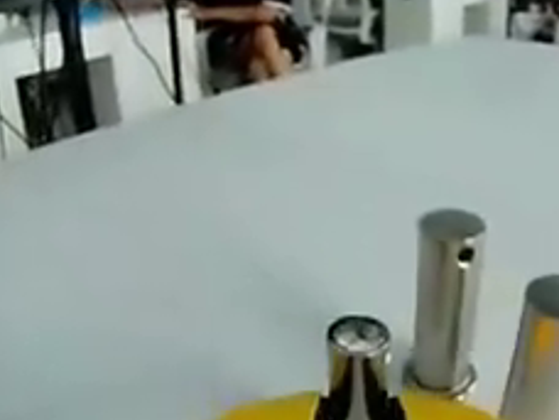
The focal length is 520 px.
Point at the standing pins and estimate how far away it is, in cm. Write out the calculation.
Pixel: (442, 298)
Edge pixels: (415, 299), (476, 303)
Apparent size = sqrt((476 - 415)^2 + (303 - 299)^2) = 61 px
Real size ≈ 1.8 cm
Depth = focal length * real size / apparent size = 520 * 1.8 / 61 = 15.3 cm
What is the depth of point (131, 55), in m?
1.872
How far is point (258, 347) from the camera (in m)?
0.188
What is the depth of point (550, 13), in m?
3.841
